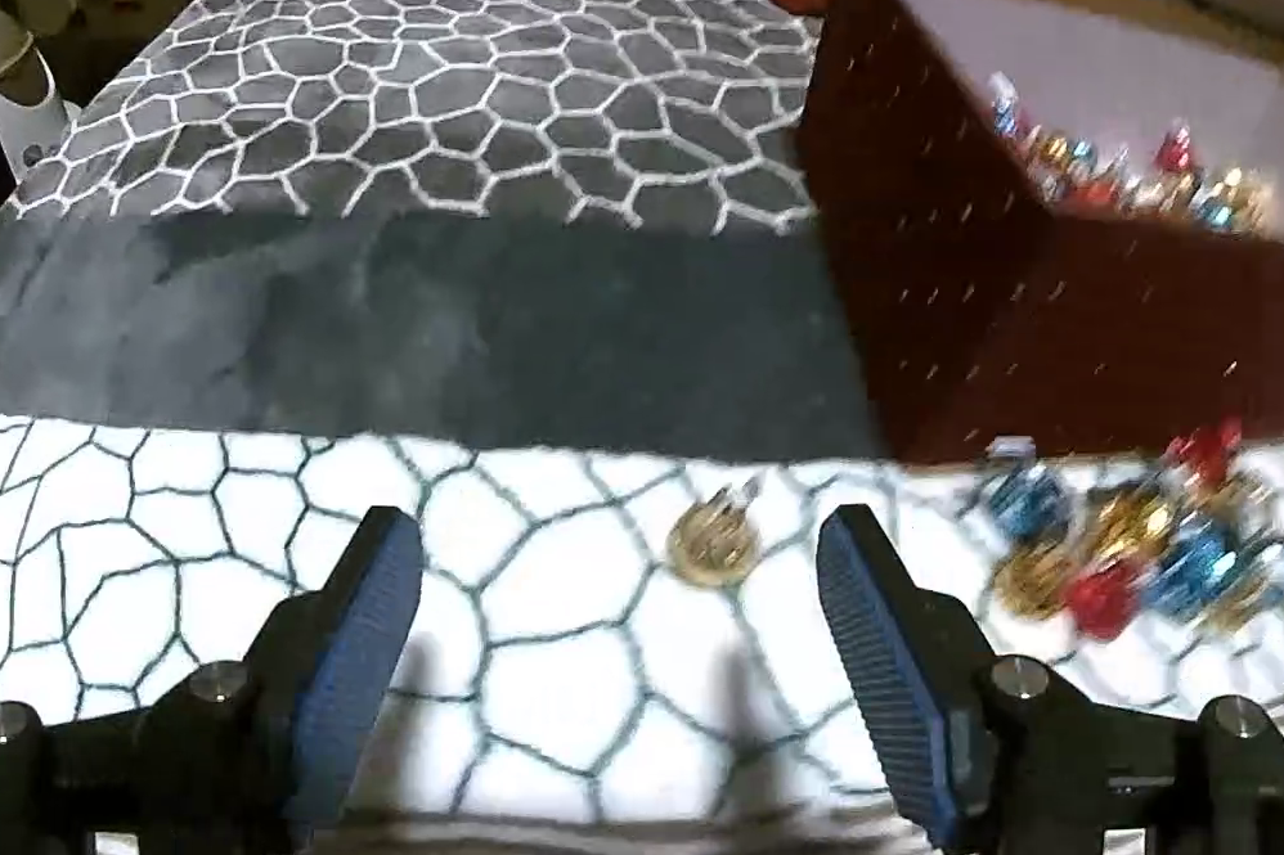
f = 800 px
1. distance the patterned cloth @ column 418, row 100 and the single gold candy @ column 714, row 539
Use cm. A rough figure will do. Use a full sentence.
The segment joining the patterned cloth and the single gold candy has a length of 21 cm.
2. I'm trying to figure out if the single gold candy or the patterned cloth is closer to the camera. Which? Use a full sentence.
Measured from the camera, the closer of the single gold candy and the patterned cloth is the single gold candy.
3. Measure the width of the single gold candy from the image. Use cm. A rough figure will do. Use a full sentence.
The width across the single gold candy works out to 2 cm.
